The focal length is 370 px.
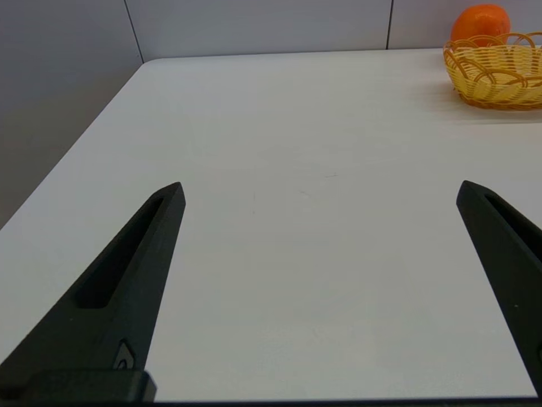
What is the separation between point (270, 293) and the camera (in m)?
0.24

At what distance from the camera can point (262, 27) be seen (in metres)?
0.57

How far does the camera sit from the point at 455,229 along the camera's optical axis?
26.8 centimetres

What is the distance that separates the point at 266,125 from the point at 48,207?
22.7 centimetres

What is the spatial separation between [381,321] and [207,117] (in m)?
0.32

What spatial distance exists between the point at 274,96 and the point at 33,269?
322 millimetres

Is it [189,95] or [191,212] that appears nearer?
[191,212]

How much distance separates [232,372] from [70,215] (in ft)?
0.68

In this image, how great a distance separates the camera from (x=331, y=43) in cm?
58.2

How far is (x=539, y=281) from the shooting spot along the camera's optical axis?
0.250 feet

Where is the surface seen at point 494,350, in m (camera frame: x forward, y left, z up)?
(0.194, -0.126, -0.083)

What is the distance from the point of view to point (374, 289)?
0.766 feet

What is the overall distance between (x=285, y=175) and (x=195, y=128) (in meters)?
0.15

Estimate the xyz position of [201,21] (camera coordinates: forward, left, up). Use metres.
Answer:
(0.577, 0.107, 0.282)

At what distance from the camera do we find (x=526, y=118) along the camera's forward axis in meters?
0.38

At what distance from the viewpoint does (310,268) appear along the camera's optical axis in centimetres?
25.2

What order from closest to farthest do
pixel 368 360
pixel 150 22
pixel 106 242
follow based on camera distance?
1. pixel 368 360
2. pixel 106 242
3. pixel 150 22

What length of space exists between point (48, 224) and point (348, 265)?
9.77 inches

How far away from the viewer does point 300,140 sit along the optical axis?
0.38 meters

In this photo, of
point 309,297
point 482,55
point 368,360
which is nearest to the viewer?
point 368,360

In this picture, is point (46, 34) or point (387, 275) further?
point (46, 34)

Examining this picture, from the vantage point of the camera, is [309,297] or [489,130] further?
[489,130]

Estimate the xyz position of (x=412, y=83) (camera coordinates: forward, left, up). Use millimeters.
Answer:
(476, -191, 161)
